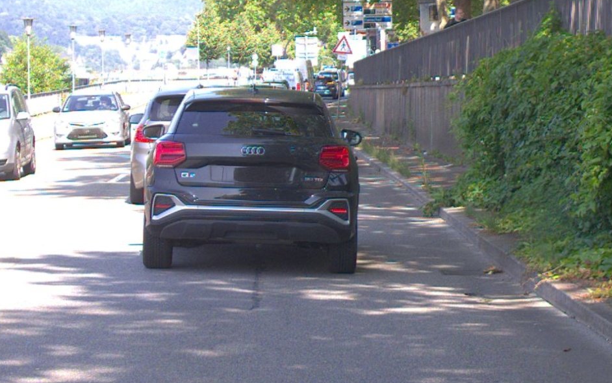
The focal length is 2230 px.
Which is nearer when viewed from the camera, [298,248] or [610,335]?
[610,335]

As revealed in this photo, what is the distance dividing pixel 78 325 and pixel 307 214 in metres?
3.70

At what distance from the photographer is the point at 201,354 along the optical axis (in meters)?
12.8

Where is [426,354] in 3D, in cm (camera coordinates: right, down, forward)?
(69, 93, 1291)

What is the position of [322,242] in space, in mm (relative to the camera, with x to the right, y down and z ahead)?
(132, 406, 17745)

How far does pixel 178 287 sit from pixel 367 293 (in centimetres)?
145

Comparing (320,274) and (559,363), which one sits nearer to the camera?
(559,363)

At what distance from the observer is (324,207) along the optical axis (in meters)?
17.7

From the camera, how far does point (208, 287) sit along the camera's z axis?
17.0m

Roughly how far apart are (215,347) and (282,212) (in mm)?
4649

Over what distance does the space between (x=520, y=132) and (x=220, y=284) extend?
30.2 feet

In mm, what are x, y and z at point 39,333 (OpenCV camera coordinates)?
(-1642, 873, 13759)

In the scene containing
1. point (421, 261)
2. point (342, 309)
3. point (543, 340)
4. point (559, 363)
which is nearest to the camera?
point (559, 363)

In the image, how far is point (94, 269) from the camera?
18548 millimetres

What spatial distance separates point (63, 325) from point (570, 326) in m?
3.28

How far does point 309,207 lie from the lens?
57.8ft

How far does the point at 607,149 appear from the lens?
54.0 feet

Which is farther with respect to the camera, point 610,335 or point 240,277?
point 240,277

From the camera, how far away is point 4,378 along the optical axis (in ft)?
38.4

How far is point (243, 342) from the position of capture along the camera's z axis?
1332cm

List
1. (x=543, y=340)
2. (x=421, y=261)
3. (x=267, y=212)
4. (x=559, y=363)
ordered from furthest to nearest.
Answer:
(x=421, y=261) > (x=267, y=212) > (x=543, y=340) > (x=559, y=363)

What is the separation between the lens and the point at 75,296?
16.1m

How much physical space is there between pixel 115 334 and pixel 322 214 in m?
4.16
